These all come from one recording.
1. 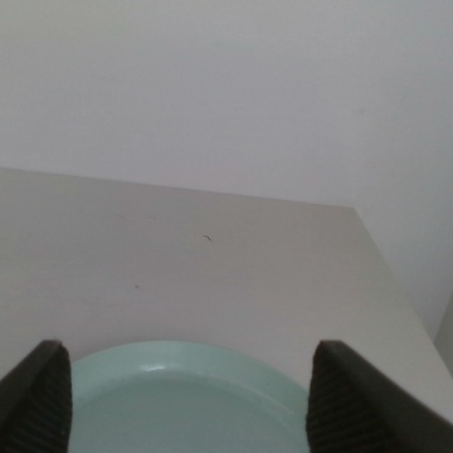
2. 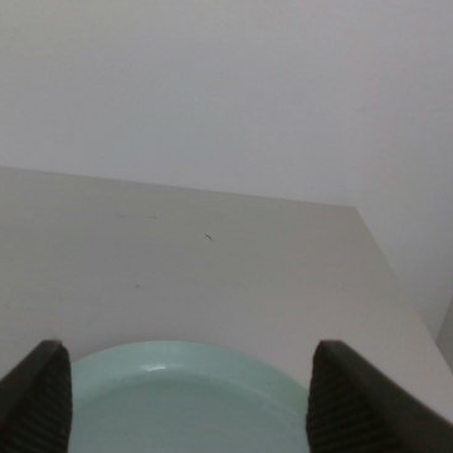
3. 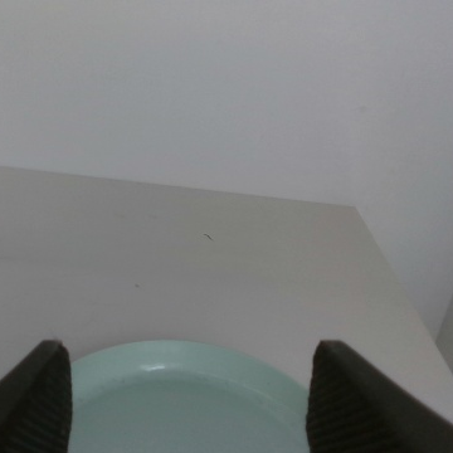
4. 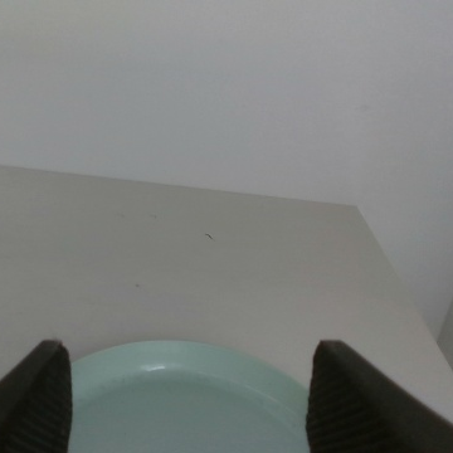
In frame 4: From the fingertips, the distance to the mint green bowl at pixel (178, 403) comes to 23 centimeters.
